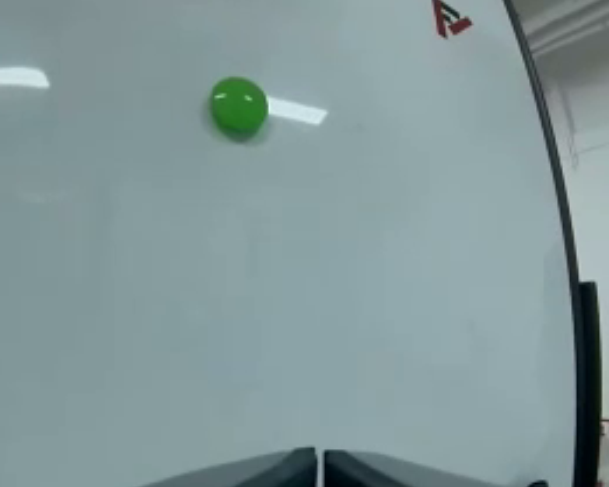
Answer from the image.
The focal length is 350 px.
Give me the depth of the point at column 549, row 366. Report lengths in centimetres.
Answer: 26.5
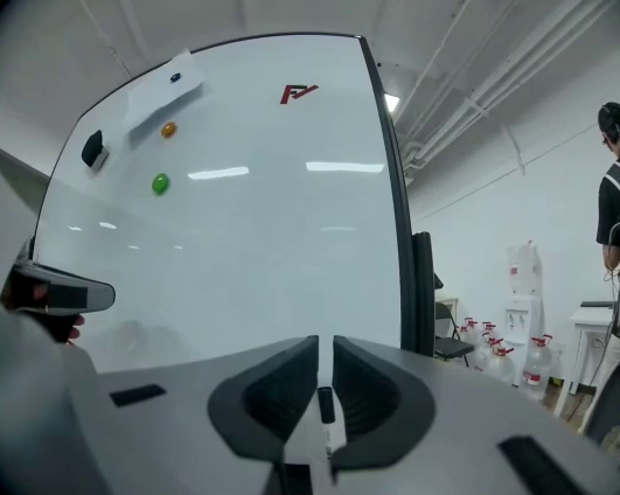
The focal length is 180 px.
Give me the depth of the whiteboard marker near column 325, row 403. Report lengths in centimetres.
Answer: 15.7
